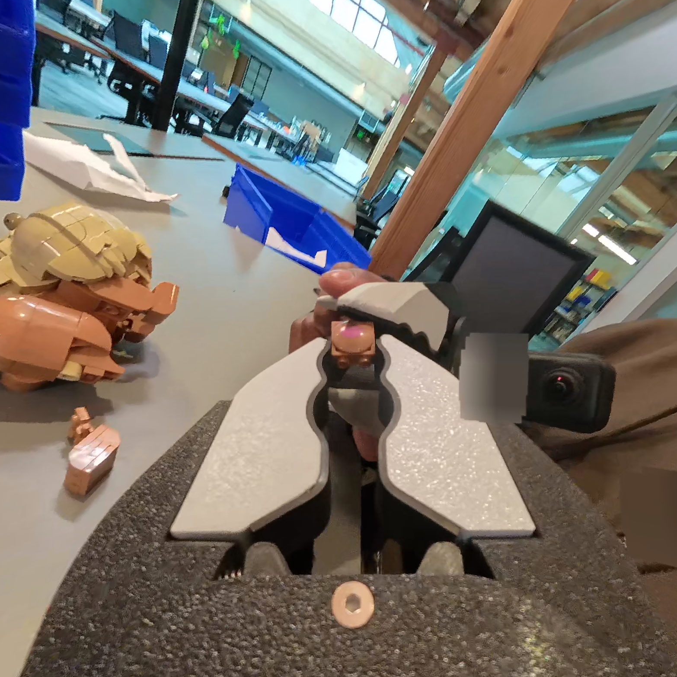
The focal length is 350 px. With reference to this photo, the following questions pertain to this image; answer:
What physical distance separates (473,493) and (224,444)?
0.056 meters

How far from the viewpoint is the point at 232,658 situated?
4.2 cm

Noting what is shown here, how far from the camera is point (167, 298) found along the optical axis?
0.219 m

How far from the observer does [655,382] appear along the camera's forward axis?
0.243m

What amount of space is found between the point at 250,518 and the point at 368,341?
0.076m

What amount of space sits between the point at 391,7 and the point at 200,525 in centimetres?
642.9

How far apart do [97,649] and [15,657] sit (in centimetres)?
10.3

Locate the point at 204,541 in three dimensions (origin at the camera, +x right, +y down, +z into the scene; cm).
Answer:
(-2.4, 3.7, 6.0)

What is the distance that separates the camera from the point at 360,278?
0.559 feet

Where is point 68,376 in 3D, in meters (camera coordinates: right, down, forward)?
(-0.127, 0.019, 0.172)

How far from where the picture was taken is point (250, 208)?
64.3 centimetres

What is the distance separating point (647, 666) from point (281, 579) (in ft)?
0.169

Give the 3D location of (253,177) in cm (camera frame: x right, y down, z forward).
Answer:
(-17.6, -33.6, 78.4)

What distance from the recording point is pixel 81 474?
145 millimetres

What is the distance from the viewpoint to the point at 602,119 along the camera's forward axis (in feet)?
11.937

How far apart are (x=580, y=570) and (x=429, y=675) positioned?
0.104 feet

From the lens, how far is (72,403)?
186 millimetres

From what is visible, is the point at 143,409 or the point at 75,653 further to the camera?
the point at 143,409

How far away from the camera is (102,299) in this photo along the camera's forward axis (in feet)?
0.631
